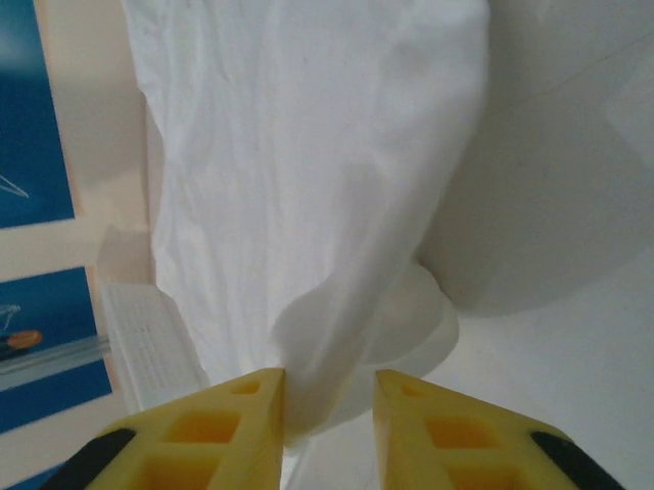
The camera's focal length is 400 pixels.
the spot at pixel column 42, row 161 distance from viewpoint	24.7 in
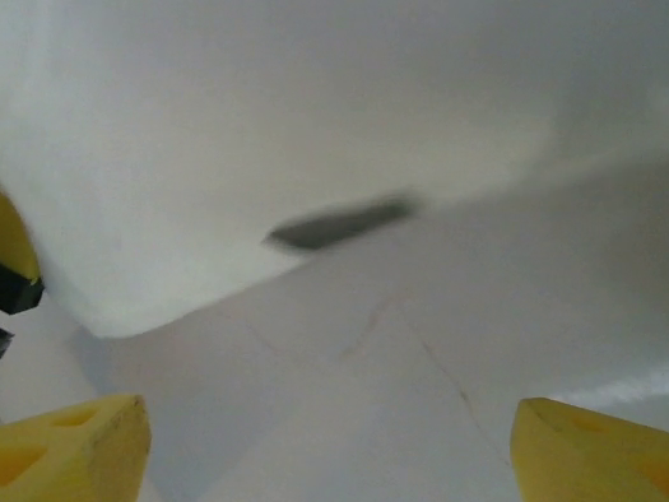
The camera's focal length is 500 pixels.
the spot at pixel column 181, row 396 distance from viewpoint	9.9 in
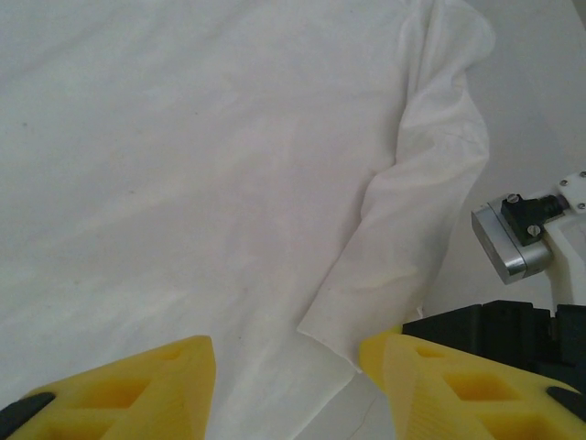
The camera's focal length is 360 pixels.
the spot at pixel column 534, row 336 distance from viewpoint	6.1 in
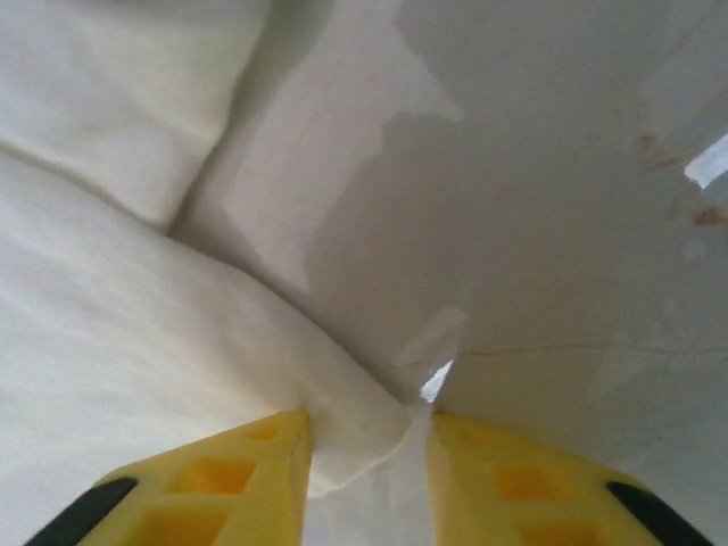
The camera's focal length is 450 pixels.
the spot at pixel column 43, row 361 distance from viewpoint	4.3 in
